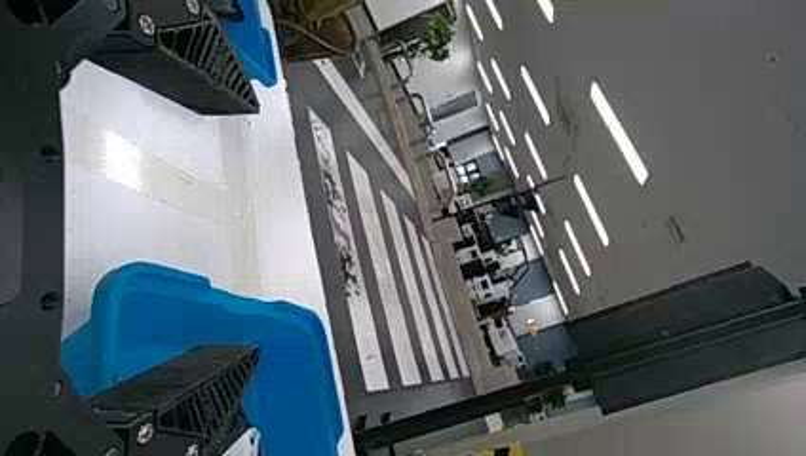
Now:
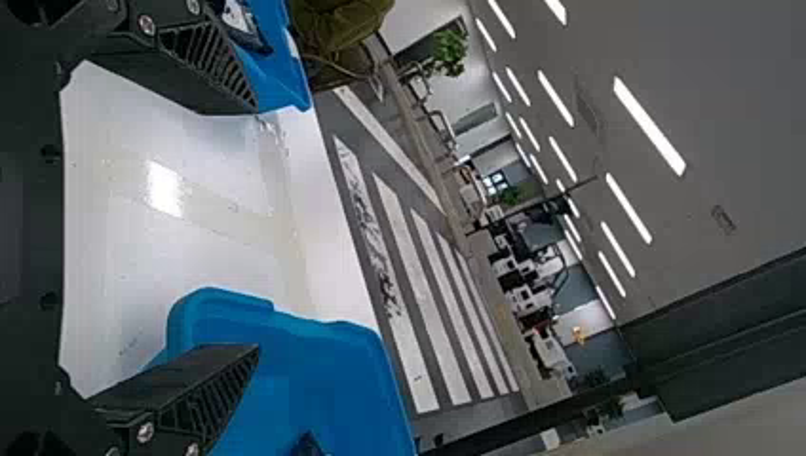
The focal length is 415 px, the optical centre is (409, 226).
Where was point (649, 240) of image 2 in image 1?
[606, 242]
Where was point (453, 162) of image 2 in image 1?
[429, 147]
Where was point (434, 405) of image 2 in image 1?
[384, 385]
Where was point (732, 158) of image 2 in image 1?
[690, 173]
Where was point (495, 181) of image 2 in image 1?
[468, 170]
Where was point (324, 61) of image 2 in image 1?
[303, 31]
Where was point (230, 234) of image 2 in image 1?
[180, 205]
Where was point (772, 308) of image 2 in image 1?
[701, 318]
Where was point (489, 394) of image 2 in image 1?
[440, 377]
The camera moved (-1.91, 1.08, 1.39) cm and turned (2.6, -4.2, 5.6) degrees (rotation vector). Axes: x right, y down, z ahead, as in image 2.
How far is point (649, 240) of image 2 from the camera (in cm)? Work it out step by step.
Match in image 1: (606, 242)
Lens distortion: small
With the camera's turn undone = (606, 242) rotated by (-2.6, 4.2, -5.6) degrees = (647, 240)
Shift in x = 647 - 649 = -2 px, too small to triangulate
Estimated depth ~ 598.1 cm
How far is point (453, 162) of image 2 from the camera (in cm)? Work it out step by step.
Match in image 1: (429, 147)
Lens distortion: small
With the camera's turn undone = (429, 147) rotated by (-2.6, 4.2, -5.6) degrees = (452, 163)
Shift in x = 452 - 453 = -1 px, too small to triangulate
Estimated depth ~ 802.3 cm
